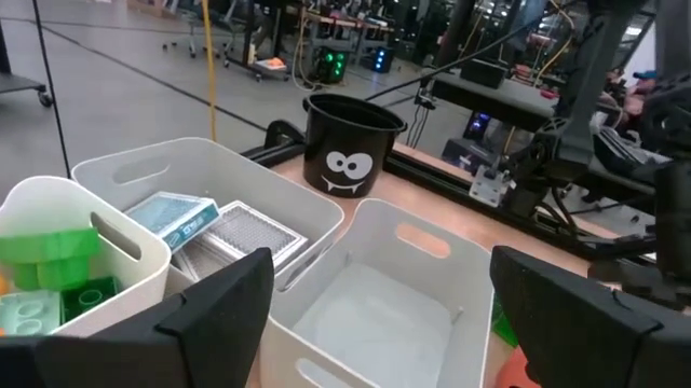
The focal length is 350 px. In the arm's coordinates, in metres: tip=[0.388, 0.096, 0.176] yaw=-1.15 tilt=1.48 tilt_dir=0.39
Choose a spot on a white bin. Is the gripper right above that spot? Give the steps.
White bin: at (378, 323)
Going straight down, the gripper lands: below the picture
Offset right in the picture ≈ 0.065 m
Offset up in the picture ≈ 0.150 m
Picture right, in the arm's axes = (cos(yaw), sin(yaw)) = (cos(-1.15), sin(-1.15)) = (0.408, -0.913)
Picture up, in the arm's axes = (-sin(yaw), cos(yaw)) = (0.913, 0.408)
Move = offset right × picture right + offset up × picture up = 0.065 × (0.408, -0.913) + 0.150 × (0.913, 0.408) = (0.163, 0.002) m
Goal = tip + move = (0.388, 0.096) + (0.163, 0.002) = (0.551, 0.098) m
Length of the move = √(0.163² + 0.002²) = 0.163 m
Lined up (within 0.02 m)? 0.163 ≥ 0.02, so no
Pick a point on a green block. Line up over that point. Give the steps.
Green block: at (82, 298)
Going straight down, the gripper lands: below the picture
Offset right in the picture ≈ -0.159 m
Offset up in the picture ≈ 0.095 m
Picture right, in the arm's axes = (cos(yaw), sin(yaw)) = (cos(-1.15), sin(-1.15)) = (0.408, -0.913)
Picture up, in the arm's axes = (-sin(yaw), cos(yaw)) = (0.913, 0.408)
Move = offset right × picture right + offset up × picture up = -0.159 × (0.408, -0.913) + 0.095 × (0.913, 0.408) = (0.022, 0.184) m
Goal = tip + move = (0.388, 0.096) + (0.022, 0.184) = (0.410, 0.280) m
Length of the move = √(0.022² + 0.184²) = 0.185 m
Lined up before the move (within 0.02 m)? 0.185 ≥ 0.02, so no
